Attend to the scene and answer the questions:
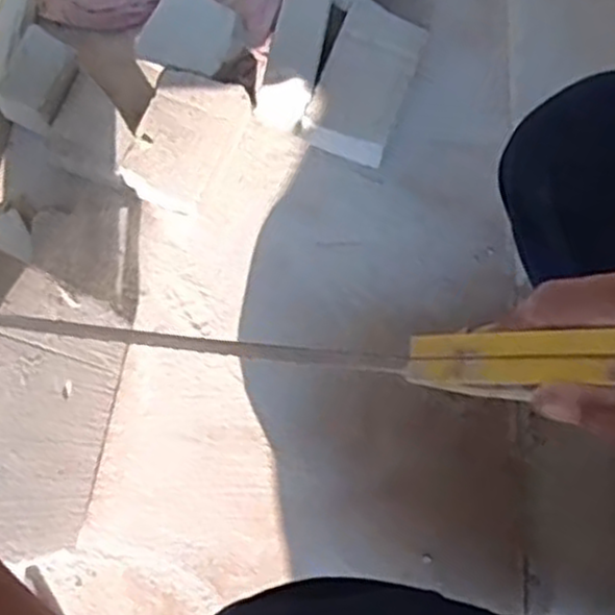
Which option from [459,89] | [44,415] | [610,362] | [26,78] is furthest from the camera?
[459,89]

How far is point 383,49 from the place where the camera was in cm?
68.7

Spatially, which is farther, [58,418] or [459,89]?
[459,89]

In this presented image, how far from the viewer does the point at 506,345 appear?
33.6 centimetres

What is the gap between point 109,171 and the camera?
0.675m

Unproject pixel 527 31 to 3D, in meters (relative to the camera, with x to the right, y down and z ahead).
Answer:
(0.206, -0.257, 0.743)

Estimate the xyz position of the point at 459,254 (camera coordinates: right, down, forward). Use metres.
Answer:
(0.132, -0.046, 0.697)

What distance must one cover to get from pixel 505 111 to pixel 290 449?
14.15 inches

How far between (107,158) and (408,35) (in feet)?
0.916

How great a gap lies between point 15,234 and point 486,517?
1.544 ft

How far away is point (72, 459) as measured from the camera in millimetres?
615

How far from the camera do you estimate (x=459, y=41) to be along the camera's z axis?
73.4 cm

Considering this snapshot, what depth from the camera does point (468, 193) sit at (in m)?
0.706

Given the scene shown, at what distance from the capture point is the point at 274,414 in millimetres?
674

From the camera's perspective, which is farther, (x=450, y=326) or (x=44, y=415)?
(x=450, y=326)

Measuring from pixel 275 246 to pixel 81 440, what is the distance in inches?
9.03

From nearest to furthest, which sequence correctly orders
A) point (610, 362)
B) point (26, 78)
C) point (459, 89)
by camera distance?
point (610, 362), point (26, 78), point (459, 89)

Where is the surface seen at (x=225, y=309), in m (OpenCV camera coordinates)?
(-0.071, 0.001, 0.690)

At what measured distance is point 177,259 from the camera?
0.699 metres

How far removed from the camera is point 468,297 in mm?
686

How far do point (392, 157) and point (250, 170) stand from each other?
4.98 inches

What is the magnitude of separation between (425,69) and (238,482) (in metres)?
0.403
